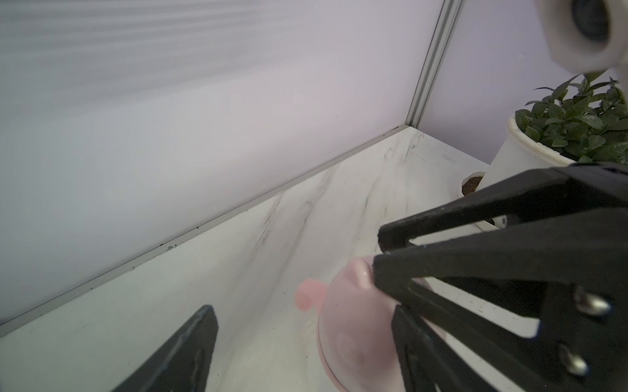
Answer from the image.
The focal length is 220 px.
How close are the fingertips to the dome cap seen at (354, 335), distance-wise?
2.8 cm.

